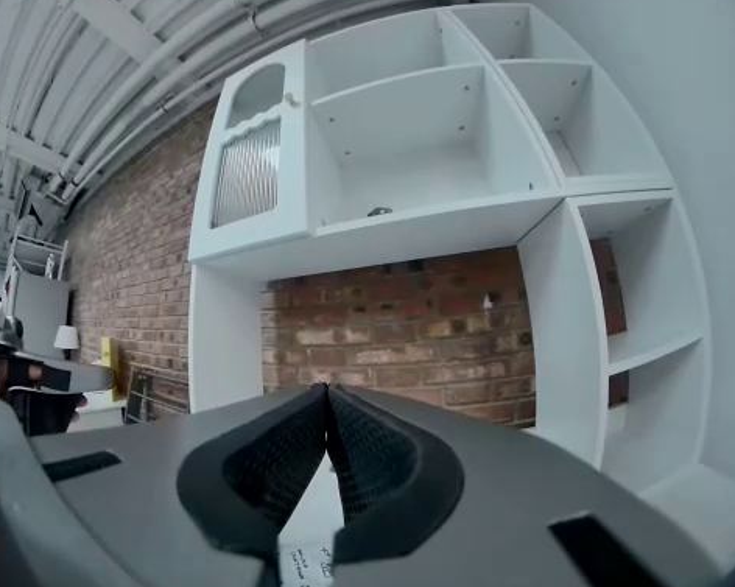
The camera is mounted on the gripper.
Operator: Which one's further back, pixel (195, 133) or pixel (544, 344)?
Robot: Pixel (195, 133)
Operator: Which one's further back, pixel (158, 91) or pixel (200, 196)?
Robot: Pixel (158, 91)
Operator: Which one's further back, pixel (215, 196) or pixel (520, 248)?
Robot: Pixel (520, 248)
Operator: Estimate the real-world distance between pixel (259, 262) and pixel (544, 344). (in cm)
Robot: 61.7 centimetres
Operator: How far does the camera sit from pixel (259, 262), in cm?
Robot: 47.2 centimetres
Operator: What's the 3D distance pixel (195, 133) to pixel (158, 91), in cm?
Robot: 41.1 centimetres
